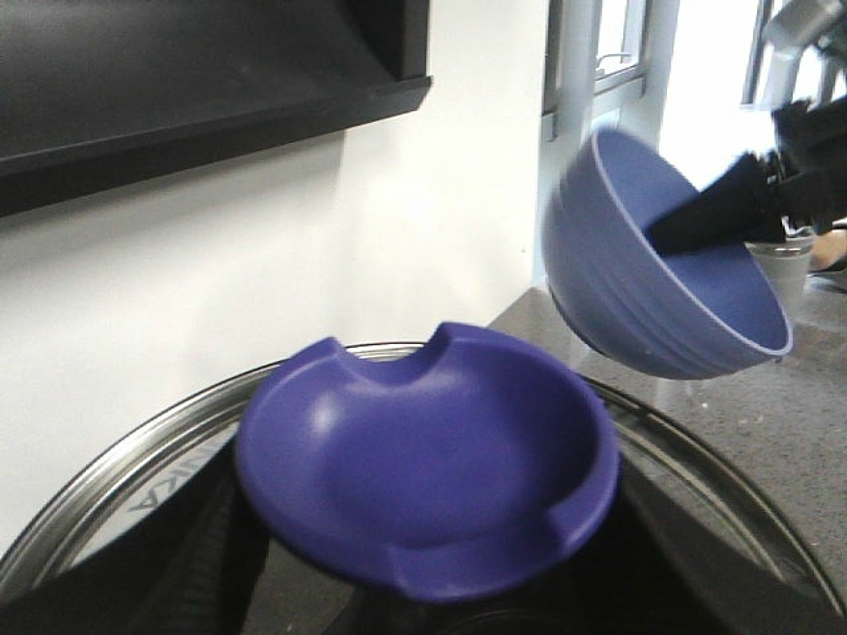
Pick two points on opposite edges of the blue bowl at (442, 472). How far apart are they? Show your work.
True size ≈ 5.8 cm
Edge pixels: (244, 488), (614, 441)
Size in the image = √((614 − 244)² + (488 − 441)²) = 373 px
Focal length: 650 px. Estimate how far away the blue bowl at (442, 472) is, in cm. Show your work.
Distance from the camera = focal length × true size / size in the image = 650 × 5.8 / 373 = 10.1 cm
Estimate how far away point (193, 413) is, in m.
0.174
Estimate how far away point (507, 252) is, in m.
0.811
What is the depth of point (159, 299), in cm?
38.7
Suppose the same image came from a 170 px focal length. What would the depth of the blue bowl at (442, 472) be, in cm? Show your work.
Distance from the camera = focal length × true size / size in the image = 170 × 5.8 / 373 = 2.6 cm
